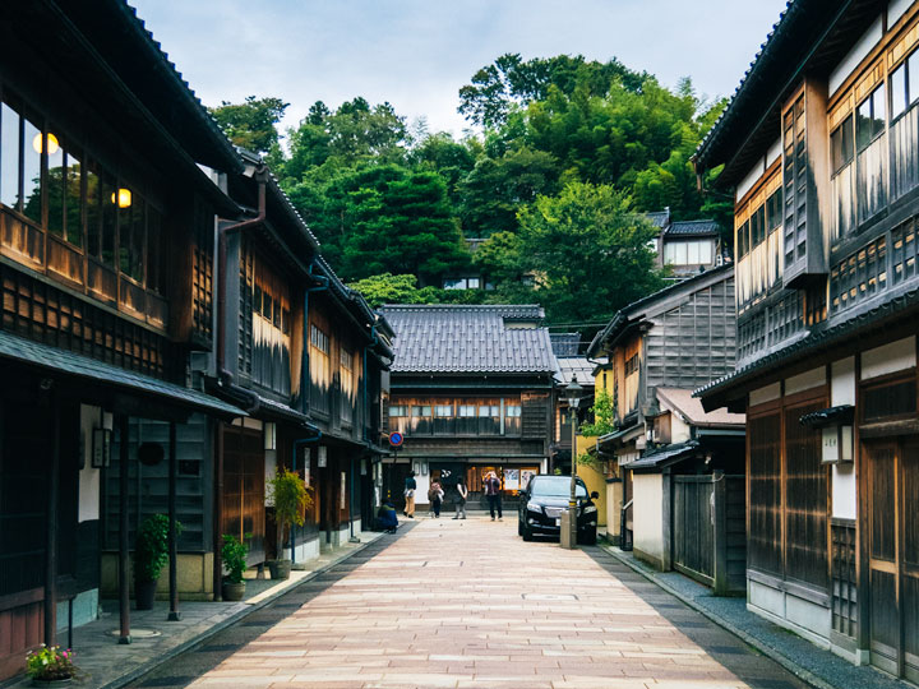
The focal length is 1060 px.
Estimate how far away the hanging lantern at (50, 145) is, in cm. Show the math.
Opposite edges: (32, 143), (59, 143)
Physical span ≈ 28.7 cm
Apparent span = 59 − 32 = 27 px
Depth = focal length × physical span / apparent span = 1060 × 28.7 / 27 = 1126.7 cm
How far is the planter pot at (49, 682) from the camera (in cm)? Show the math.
Opposite edges: (30, 685), (74, 681)
Physical span ≈ 40.5 cm
Apparent span = √((74 − 30)² + (685 − 681)²) = 44 px
Depth = focal length × physical span / apparent span = 1060 × 40.5 / 44 = 975.7 cm
